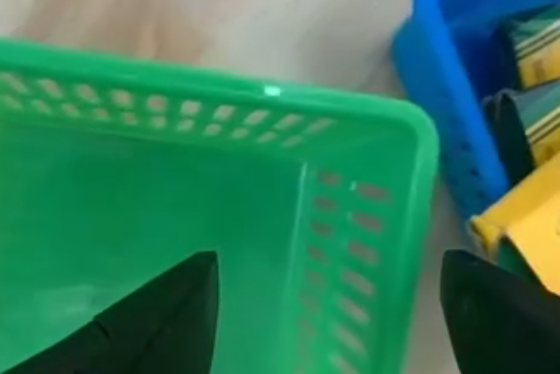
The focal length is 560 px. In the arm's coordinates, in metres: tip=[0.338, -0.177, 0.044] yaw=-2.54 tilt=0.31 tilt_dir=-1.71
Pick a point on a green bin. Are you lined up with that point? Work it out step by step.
Green bin: pixel (76, 237)
Going straight down, the gripper lands at: (281, 218)
Gap right in the image ≈ -0.057 m
Gap up in the image ≈ -0.002 m
Image right, in the arm's axes = (cos(yaw), sin(yaw)) = (cos(-2.54), sin(-2.54)) = (-0.824, -0.566)
Image up, in the arm's axes = (-sin(yaw), cos(yaw)) = (0.566, -0.824)
Move = gap right * image right + gap up * image up = -0.057 * (-0.824, -0.566) + (-0.002) * (0.566, -0.824) = (0.046, 0.034) m
New position = tip + move = (0.338, -0.177) + (0.046, 0.034) = (0.384, -0.143) m
Distance to move = sqrt(0.046^2 + 0.034^2) = 0.057 m
Lined up (within 0.02 m)? 0.057 >= 0.02, so no
